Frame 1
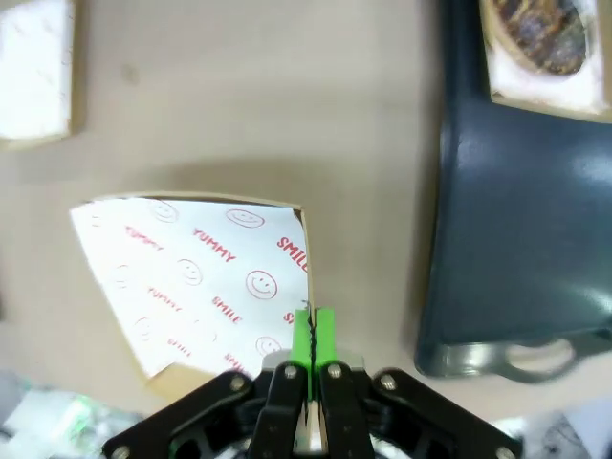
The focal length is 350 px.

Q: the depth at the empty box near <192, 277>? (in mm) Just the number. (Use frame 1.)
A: 173
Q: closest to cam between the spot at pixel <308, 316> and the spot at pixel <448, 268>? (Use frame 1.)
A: spot at pixel <308, 316>
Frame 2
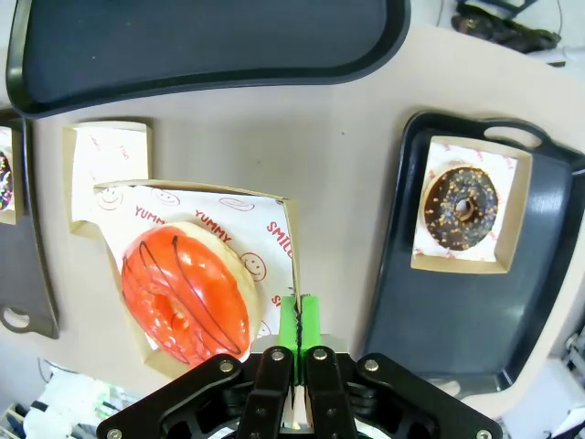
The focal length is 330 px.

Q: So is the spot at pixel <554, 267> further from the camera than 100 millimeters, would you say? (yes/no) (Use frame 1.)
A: Yes.
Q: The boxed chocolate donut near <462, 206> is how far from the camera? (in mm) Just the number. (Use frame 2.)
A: 322
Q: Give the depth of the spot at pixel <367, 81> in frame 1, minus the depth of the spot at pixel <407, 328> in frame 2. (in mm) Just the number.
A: -189
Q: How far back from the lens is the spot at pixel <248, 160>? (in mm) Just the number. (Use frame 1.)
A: 246
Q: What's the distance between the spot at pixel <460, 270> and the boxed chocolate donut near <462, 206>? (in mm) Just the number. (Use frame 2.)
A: 78
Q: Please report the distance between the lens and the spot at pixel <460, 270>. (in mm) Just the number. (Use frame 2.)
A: 348
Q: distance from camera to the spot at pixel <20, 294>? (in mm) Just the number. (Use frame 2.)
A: 450
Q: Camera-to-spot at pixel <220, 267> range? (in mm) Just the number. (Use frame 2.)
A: 142
